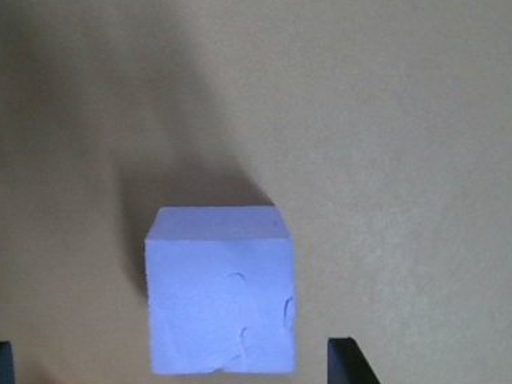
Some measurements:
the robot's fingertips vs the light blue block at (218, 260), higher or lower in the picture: lower
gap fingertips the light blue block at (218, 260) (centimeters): 5
